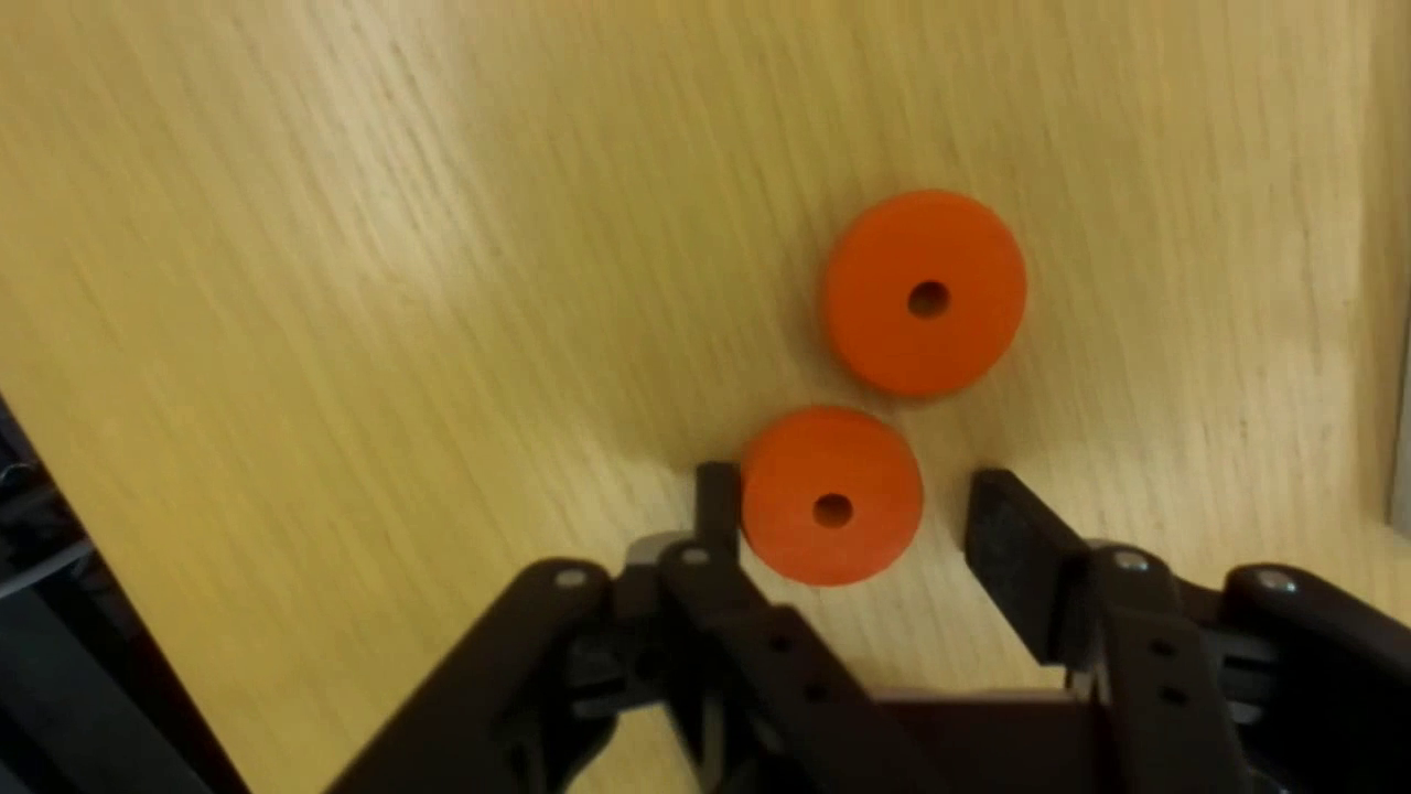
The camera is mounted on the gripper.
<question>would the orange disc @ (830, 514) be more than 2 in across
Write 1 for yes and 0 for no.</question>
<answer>0</answer>
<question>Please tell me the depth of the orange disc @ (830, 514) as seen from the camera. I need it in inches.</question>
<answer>6 in</answer>
